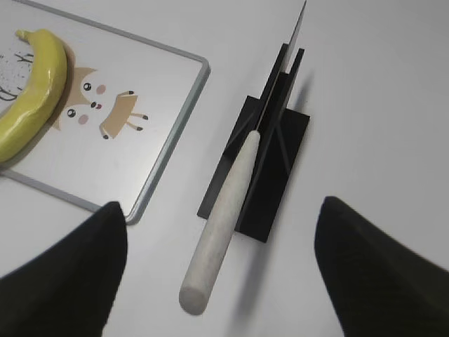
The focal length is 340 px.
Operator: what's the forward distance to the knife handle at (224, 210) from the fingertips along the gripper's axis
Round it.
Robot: 4 inches.
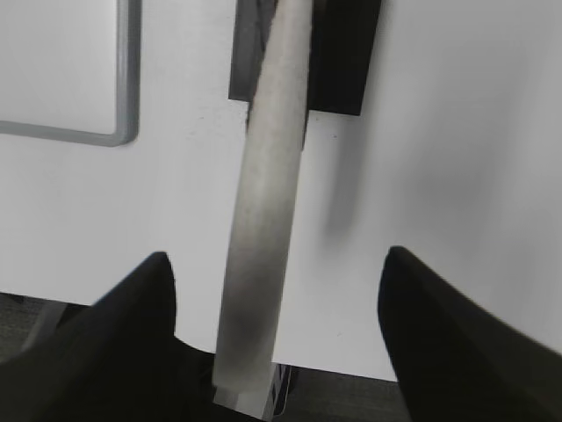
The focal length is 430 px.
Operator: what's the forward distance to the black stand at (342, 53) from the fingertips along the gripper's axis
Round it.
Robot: 6 inches.
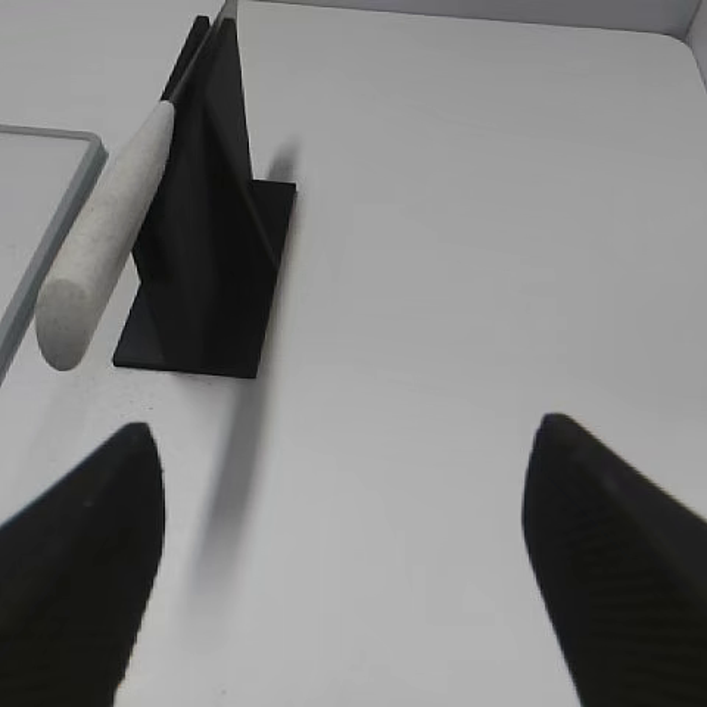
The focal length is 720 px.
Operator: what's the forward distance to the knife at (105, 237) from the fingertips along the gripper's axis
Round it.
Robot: 6 inches.
